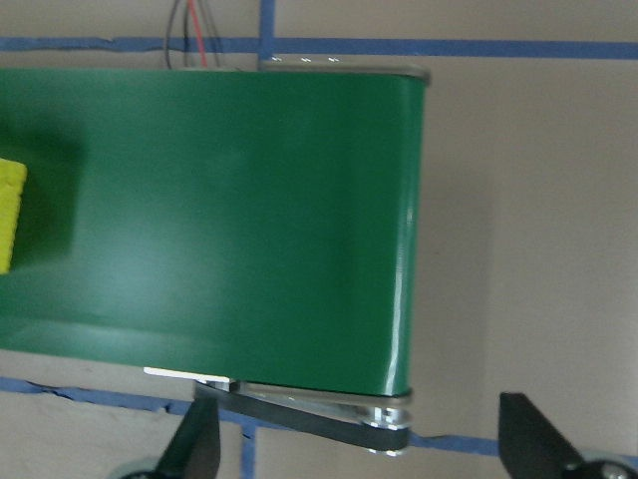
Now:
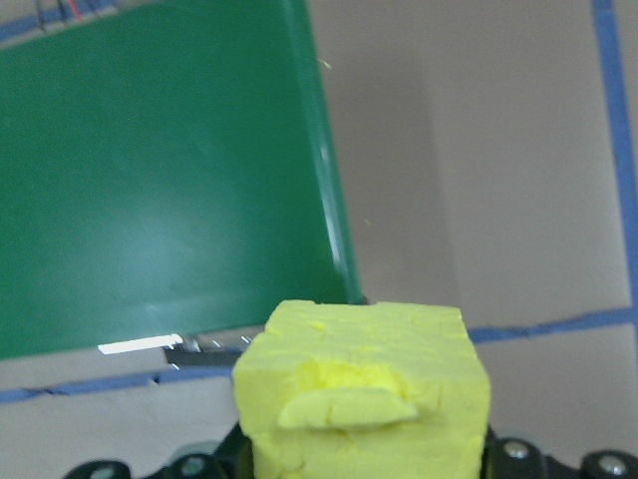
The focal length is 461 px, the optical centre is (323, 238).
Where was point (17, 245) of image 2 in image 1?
[103, 253]
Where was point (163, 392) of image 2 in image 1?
[172, 424]
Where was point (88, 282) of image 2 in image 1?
[160, 306]
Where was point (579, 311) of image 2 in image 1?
[590, 448]
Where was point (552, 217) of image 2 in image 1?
[585, 354]
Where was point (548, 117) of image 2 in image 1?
[601, 265]
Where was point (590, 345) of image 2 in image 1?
out of view
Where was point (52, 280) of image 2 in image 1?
[126, 295]
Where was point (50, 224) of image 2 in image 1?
[143, 242]
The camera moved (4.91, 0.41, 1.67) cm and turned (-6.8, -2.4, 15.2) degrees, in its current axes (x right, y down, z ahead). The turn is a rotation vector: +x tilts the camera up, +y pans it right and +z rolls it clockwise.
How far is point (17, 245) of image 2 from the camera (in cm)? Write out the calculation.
Same point in image 1: (103, 253)
Lens distortion: small
With the camera's turn undone = (103, 253) rotated by (6.8, 2.4, -15.2) degrees = (131, 253)
Parallax in x = 131 - 17 = 114 px
Pixels from centre = 131 - 323 = -192 px
Depth = (focal length * move right - pixels from centre * move ahead) / parallax = (461 * 4.91 - (-192) * 1.67) / 114 = (2263.51 - (-320.64)) / 114 = 2584.15 / 114 = 22.7 cm
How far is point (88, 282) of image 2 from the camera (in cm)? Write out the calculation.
Same point in image 1: (160, 306)
Lens distortion: small
With the camera's turn undone = (160, 306) rotated by (6.8, 2.4, -15.2) degrees = (199, 287)
Parallax in x = 199 - 88 = 111 px
Pixels from centre = 199 - 323 = -124 px
Depth = (focal length * move right - pixels from centre * move ahead) / parallax = (461 * 4.91 - (-124) * 1.67) / 111 = (2263.51 - (-207.08)) / 111 = 2470.59 / 111 = 22.3 cm
